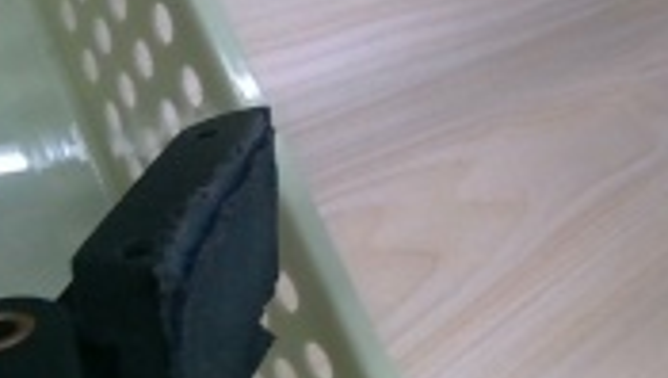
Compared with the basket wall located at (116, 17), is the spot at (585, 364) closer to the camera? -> no
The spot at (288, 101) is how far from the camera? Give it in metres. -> Estimated at 0.260 metres.
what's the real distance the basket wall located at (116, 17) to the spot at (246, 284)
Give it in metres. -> Looks like 0.120 metres.
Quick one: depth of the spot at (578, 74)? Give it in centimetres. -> 31.2 centimetres from the camera.
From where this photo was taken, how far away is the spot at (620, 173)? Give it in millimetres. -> Roughly 303 millimetres from the viewpoint.
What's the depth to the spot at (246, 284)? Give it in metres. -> Estimated at 0.092 metres.
